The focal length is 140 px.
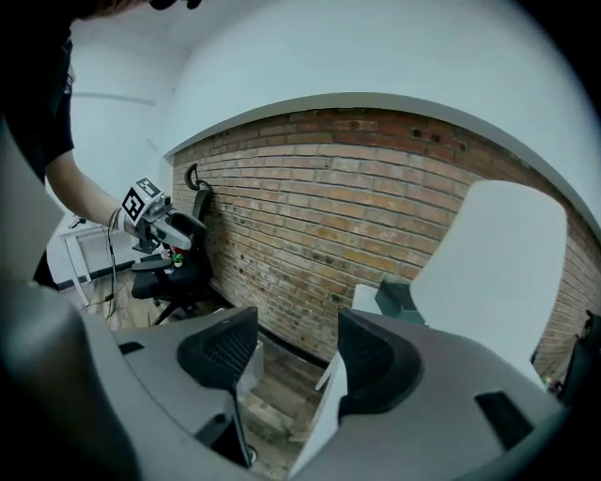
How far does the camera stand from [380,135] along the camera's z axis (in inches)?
17.27

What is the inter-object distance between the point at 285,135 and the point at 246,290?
1021mm

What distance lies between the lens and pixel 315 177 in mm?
598

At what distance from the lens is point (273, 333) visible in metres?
0.949

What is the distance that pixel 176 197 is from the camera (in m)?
1.431

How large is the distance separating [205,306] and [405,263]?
1532 mm

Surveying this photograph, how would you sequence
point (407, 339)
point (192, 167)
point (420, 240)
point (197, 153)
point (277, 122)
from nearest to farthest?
point (407, 339) < point (420, 240) < point (277, 122) < point (192, 167) < point (197, 153)

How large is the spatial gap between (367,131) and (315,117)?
0.244m

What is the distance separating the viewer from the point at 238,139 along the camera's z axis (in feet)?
2.552

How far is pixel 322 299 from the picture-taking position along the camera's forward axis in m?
0.690

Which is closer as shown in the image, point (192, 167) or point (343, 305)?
point (343, 305)

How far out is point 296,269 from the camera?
73.3 centimetres

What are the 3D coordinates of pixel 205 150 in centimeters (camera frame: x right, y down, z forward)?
(-78.1, -73.4, 97.9)

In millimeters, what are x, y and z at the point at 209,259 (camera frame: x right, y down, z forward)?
(-799, 205, 1180)

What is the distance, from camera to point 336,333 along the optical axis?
690 millimetres

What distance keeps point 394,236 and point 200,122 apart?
1.372 metres

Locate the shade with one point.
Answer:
(499, 273)

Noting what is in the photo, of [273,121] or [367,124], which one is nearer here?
[367,124]
